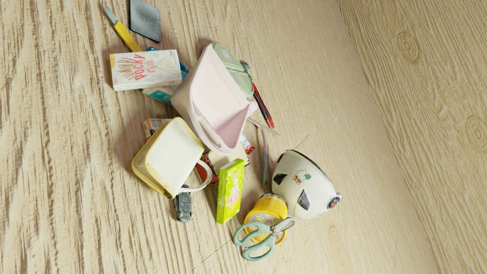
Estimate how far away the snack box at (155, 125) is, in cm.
87.8
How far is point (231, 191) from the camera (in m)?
0.891
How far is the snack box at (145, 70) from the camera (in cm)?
82.3
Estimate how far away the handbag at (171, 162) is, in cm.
80.1
